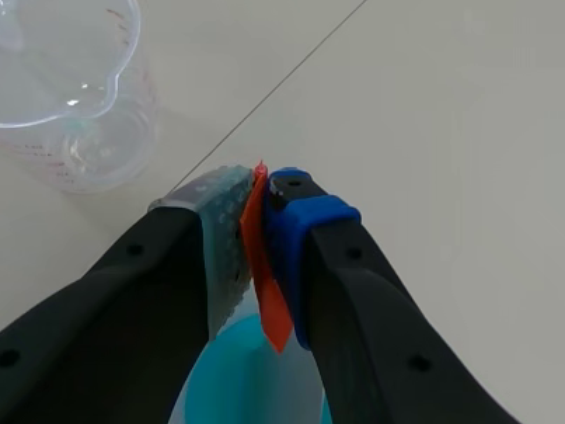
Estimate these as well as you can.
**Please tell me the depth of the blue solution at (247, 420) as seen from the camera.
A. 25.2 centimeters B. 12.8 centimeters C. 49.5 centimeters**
A.

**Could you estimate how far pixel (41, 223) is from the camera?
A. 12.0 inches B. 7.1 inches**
A.

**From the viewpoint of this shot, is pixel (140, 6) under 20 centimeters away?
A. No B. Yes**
A.

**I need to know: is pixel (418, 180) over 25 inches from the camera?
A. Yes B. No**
B.

